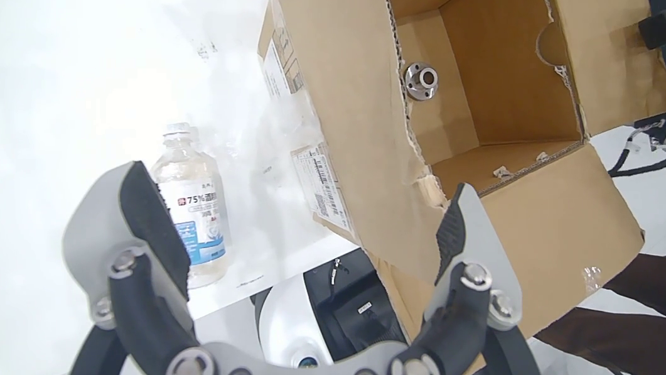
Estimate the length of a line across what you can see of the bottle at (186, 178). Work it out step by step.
Physical size ≈ 17.8 cm
Endpoints: (169, 125), (219, 278)
Size in pixels = √((219 - 169)² + (278 - 125)²) = 161 px
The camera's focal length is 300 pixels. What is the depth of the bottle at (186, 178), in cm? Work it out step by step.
Depth = focal length · physical size / size in pixels = 300 · 17.8 / 161 = 33.2 cm
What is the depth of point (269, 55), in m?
0.32
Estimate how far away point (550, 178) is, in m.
0.30
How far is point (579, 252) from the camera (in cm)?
27.8
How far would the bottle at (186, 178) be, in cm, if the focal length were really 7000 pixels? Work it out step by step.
Depth = focal length · physical size / size in pixels = 7000 · 17.8 / 161 = 773.9 cm
